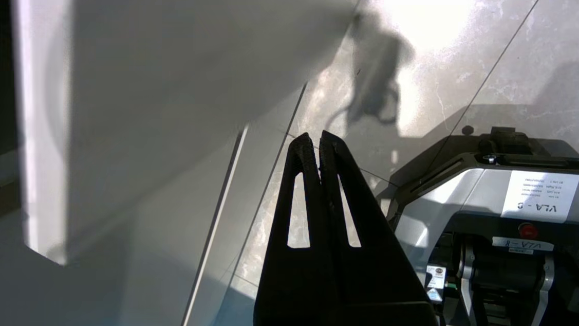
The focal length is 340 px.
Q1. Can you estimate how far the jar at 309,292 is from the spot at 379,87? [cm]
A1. No jar in this image

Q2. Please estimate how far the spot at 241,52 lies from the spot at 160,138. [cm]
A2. ~13.8 centimeters

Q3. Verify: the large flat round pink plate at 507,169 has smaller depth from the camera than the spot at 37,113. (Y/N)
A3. Not in frame

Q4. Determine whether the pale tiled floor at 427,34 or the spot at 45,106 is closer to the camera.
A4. The spot at 45,106

